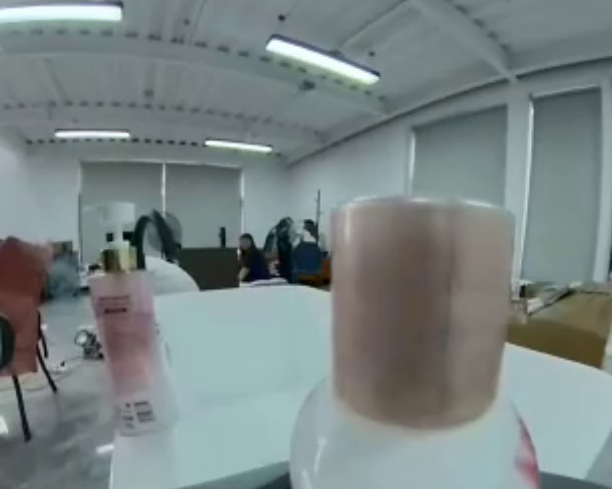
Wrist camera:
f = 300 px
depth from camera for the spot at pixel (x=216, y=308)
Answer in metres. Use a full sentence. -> Measured from the camera, the spot at pixel (x=216, y=308) is 1.34 m away.
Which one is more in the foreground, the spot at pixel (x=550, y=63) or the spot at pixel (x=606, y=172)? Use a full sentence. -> Looking at the spot at pixel (x=550, y=63) and the spot at pixel (x=606, y=172), what sits nearer the lens is the spot at pixel (x=606, y=172).
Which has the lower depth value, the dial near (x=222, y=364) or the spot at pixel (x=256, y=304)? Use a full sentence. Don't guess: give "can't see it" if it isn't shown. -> can't see it
